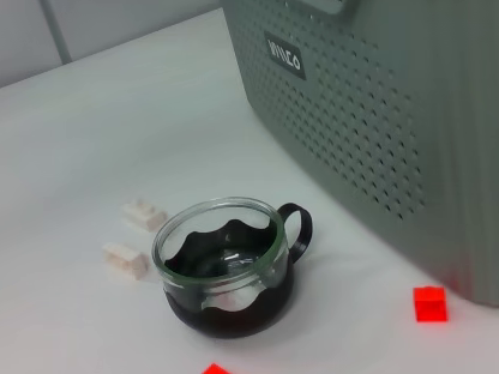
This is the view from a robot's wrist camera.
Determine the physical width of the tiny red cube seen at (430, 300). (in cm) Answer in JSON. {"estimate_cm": 1.5}
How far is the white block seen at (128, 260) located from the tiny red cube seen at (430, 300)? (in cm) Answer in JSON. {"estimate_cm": 19.9}
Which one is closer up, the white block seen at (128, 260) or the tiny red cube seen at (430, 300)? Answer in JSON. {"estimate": "tiny red cube"}
